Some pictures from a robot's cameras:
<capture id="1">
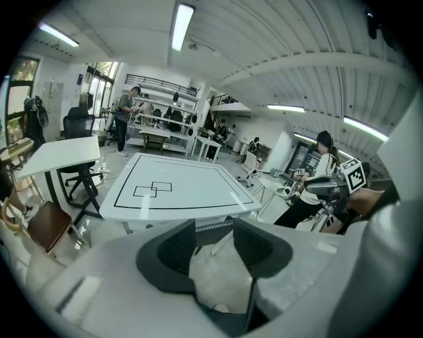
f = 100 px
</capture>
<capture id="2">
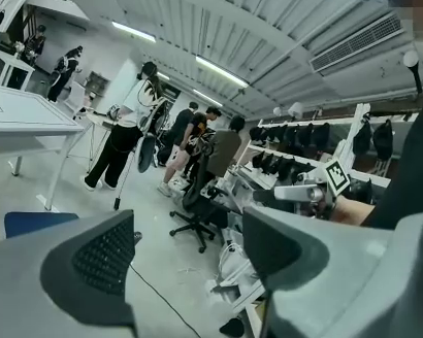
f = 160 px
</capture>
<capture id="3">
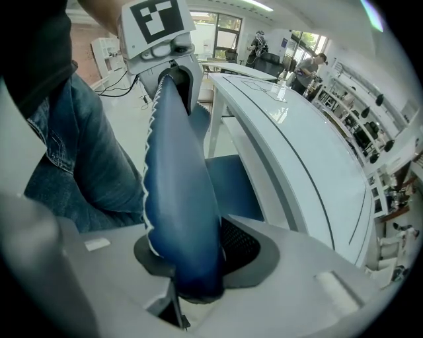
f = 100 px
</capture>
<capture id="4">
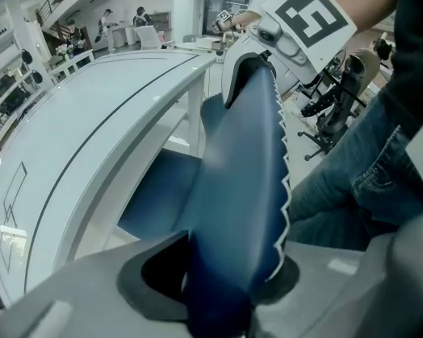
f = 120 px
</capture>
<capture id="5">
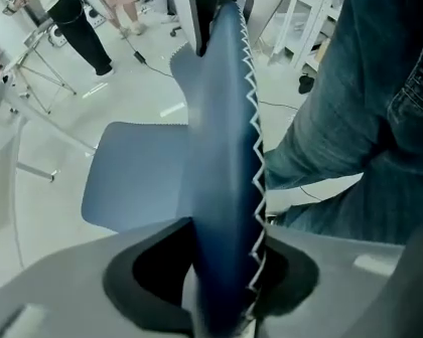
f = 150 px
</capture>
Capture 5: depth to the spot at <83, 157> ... 3.0 feet
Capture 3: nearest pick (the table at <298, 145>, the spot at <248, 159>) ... The table at <298, 145>
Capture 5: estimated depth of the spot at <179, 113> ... 3.2 feet
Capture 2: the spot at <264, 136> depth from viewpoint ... 7.5 feet
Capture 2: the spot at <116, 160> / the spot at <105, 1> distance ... 12.3 feet
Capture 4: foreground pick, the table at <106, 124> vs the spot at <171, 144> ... The table at <106, 124>
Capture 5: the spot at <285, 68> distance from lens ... 3.4 feet
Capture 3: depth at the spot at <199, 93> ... 3.3 feet
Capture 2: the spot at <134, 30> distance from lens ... 6.9 feet
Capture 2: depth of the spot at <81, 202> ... 4.0 feet
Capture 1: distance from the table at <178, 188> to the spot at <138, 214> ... 0.8 feet
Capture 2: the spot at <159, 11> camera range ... 5.9 feet
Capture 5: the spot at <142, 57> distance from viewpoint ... 3.6 feet
